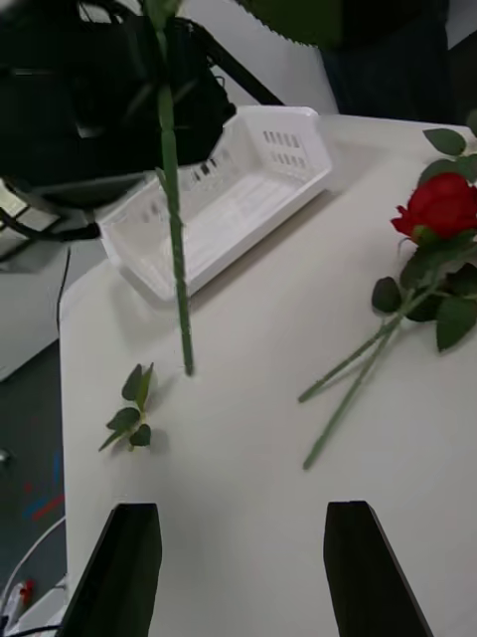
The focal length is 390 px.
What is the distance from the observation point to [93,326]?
0.72 metres

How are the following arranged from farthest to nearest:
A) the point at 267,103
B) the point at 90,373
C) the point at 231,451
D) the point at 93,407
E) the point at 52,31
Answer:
the point at 267,103 → the point at 90,373 → the point at 93,407 → the point at 231,451 → the point at 52,31

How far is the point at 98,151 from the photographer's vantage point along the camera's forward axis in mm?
180

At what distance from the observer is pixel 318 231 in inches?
22.06

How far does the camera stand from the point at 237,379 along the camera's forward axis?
1.473 feet

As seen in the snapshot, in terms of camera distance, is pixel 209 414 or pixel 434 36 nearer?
pixel 209 414

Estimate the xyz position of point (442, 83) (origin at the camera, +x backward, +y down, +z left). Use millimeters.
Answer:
(-832, -510, -451)

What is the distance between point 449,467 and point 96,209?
30.5 centimetres

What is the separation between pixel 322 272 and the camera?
1.632 ft

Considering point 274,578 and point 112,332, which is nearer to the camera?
point 274,578

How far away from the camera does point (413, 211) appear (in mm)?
378

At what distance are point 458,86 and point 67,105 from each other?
253.1 centimetres

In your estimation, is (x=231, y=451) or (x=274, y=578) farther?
(x=231, y=451)

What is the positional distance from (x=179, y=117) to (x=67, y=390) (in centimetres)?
53.2

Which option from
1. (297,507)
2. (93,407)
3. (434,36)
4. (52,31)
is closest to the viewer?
(52,31)

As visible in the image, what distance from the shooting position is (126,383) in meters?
0.54

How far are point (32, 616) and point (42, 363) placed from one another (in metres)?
1.43

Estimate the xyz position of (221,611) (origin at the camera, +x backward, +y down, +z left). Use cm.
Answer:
(-29.7, 22.4, 1.0)

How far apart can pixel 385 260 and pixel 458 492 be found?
26.6cm

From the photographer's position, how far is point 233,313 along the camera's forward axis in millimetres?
534

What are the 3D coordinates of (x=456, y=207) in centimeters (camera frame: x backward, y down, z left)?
(-35.2, -10.2, -20.3)

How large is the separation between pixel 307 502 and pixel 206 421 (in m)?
0.15

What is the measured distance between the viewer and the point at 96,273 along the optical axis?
0.88m
